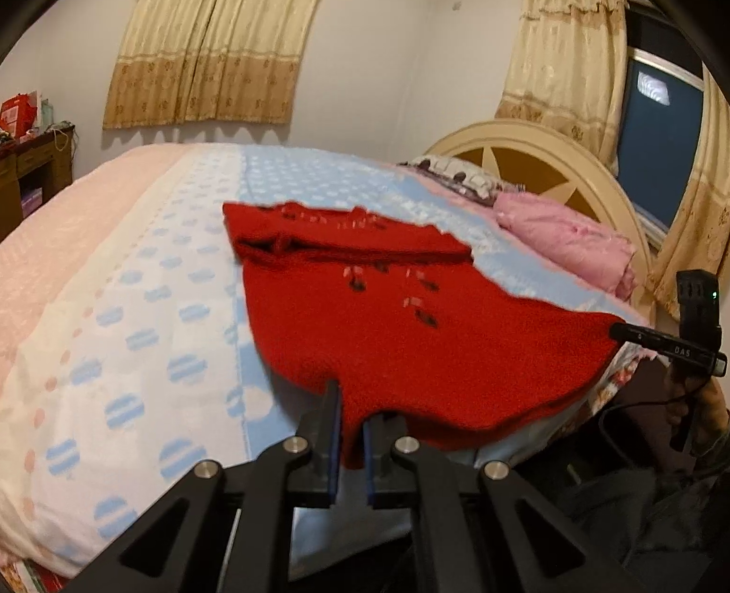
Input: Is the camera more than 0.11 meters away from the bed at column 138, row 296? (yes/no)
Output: Yes
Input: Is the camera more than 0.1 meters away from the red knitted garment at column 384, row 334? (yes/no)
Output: Yes
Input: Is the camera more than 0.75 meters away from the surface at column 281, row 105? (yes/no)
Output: Yes
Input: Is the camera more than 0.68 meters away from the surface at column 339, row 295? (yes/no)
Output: No
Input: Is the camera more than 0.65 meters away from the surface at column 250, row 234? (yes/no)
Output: No
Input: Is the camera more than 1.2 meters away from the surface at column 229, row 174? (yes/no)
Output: No
